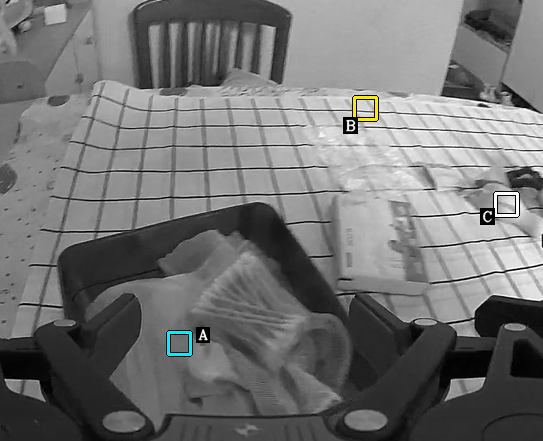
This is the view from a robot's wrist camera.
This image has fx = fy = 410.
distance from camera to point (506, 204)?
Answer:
440 millimetres
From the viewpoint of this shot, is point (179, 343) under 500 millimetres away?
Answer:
yes
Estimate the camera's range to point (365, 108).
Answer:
628 millimetres
